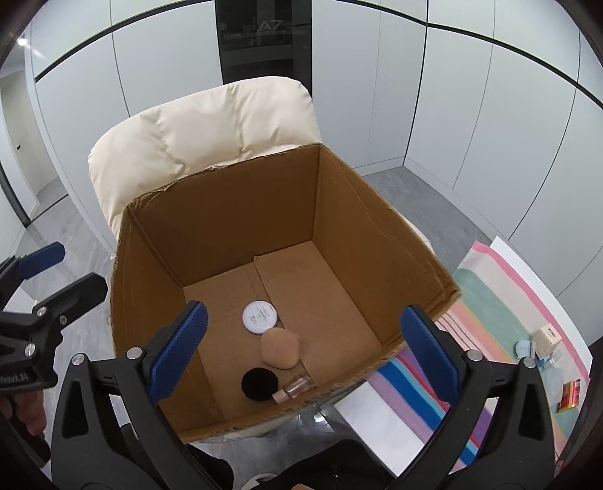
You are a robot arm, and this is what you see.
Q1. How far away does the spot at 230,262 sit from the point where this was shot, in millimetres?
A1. 410 millimetres

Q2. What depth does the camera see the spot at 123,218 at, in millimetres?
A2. 219 millimetres

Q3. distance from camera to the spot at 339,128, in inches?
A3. 42.2 inches

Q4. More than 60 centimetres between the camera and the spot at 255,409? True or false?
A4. false

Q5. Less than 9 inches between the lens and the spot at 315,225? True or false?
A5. false

